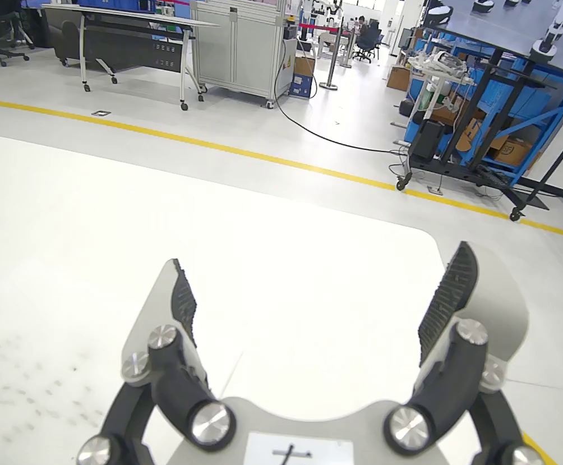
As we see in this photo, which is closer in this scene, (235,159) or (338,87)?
(235,159)

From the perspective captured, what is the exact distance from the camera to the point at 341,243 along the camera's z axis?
0.445 m

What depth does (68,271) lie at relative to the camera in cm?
34.1

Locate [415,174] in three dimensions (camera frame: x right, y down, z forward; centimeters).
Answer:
(116.6, -50.8, 226.7)

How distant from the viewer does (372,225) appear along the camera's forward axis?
0.493m

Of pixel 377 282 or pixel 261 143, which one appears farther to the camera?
pixel 261 143

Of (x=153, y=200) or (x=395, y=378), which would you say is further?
(x=153, y=200)

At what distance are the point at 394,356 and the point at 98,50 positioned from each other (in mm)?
3596

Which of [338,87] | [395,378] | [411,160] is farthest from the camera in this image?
[338,87]

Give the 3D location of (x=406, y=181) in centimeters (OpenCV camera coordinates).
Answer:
(94.4, -39.1, 197.1)

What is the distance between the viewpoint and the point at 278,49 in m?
2.713

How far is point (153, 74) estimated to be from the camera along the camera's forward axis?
3.366 metres

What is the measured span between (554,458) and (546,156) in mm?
2367

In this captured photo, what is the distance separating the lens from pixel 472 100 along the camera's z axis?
5.974ft

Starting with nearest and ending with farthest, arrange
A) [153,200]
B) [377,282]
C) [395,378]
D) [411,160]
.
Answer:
1. [395,378]
2. [377,282]
3. [153,200]
4. [411,160]

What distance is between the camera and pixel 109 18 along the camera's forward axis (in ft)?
8.036

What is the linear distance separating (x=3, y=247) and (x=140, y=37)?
296.4 cm

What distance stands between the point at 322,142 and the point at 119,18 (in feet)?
7.129

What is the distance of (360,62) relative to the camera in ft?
19.544

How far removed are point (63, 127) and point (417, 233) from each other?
270.9cm

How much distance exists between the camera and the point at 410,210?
6.009 feet

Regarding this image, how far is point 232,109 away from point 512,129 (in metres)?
2.569

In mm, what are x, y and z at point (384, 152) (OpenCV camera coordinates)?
(1010, -787, 2572)
